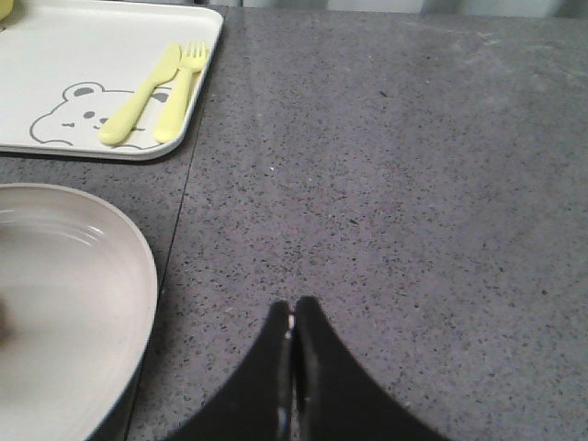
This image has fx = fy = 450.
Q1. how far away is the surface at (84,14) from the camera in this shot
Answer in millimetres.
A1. 515

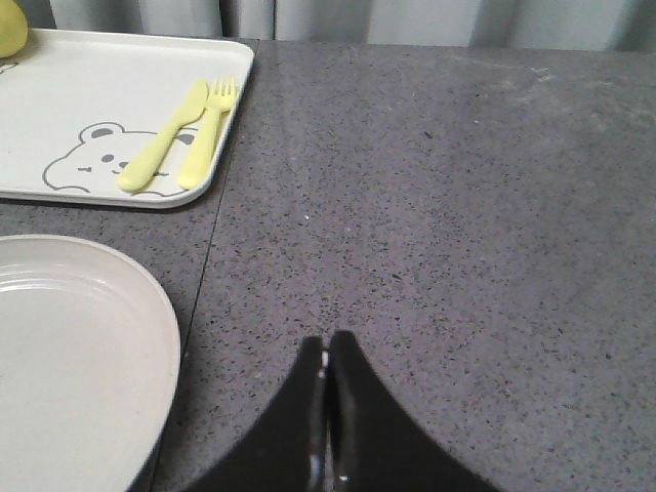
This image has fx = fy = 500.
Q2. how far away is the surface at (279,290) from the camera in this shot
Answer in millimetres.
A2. 312

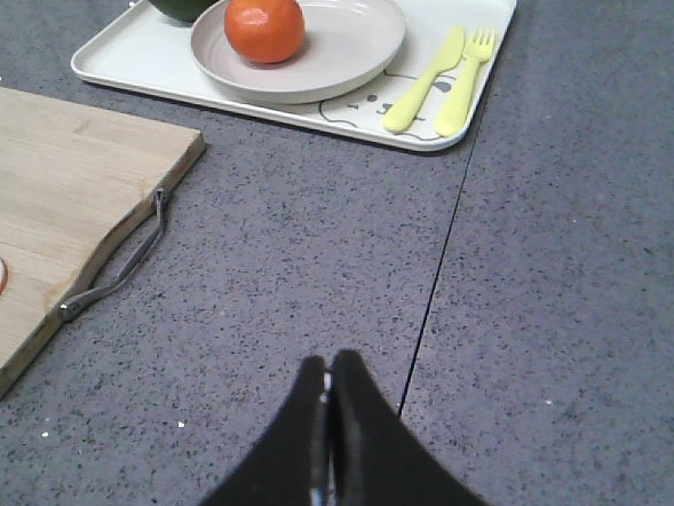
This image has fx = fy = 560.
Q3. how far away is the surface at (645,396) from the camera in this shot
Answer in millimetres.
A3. 305

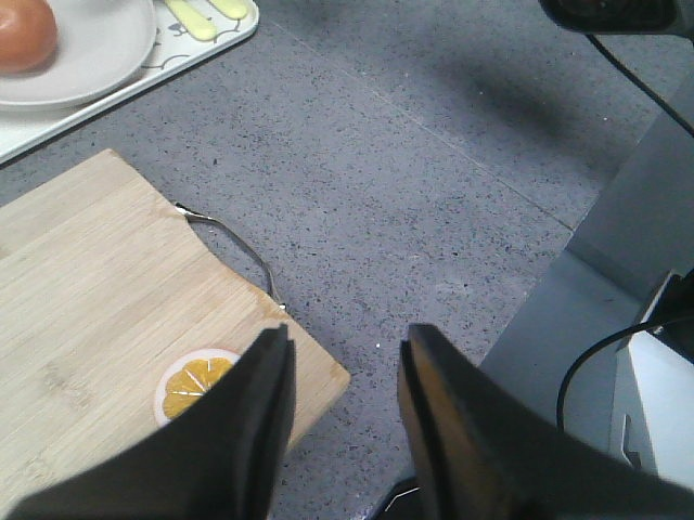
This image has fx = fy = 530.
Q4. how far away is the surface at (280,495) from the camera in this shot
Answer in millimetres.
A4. 297

